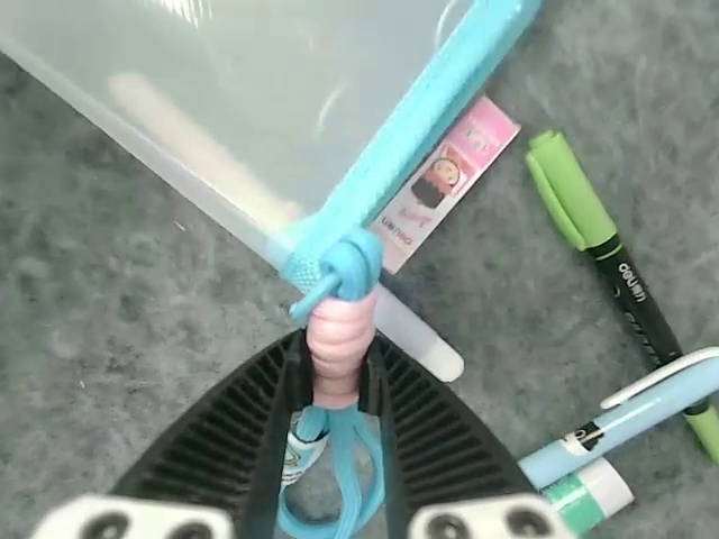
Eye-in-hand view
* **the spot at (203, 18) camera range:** 0.162m
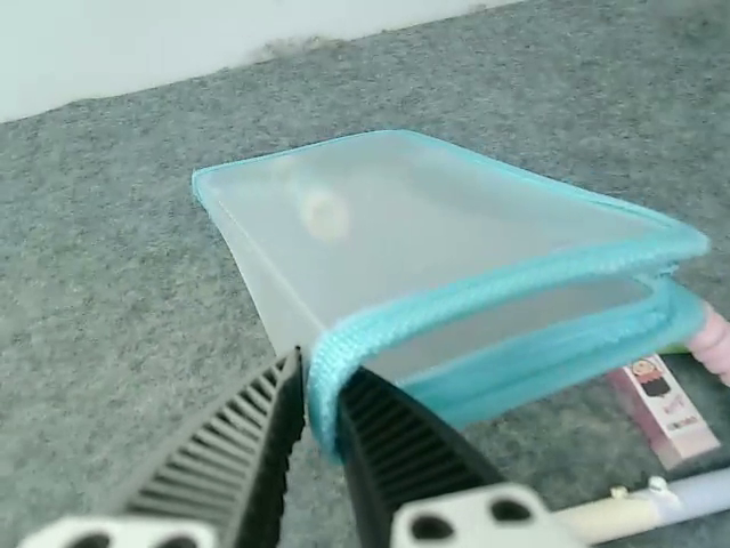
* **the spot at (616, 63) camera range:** 0.305m
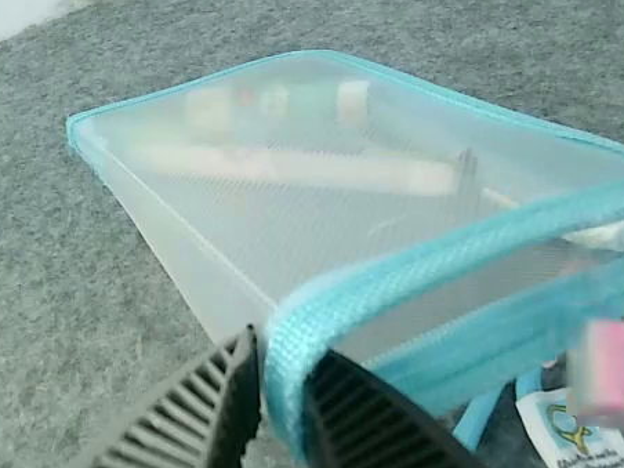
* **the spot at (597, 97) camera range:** 0.234m
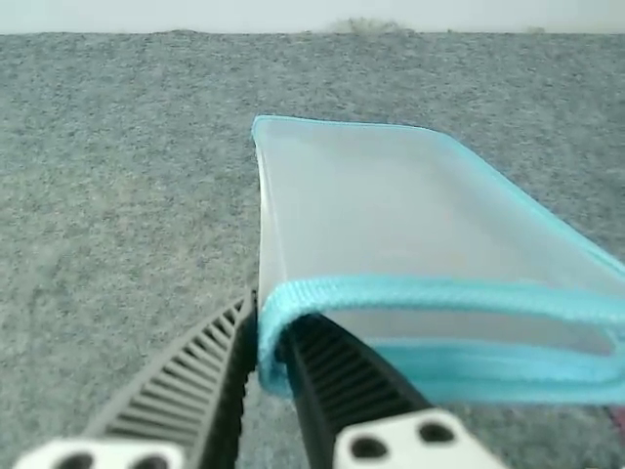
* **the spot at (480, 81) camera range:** 0.315m
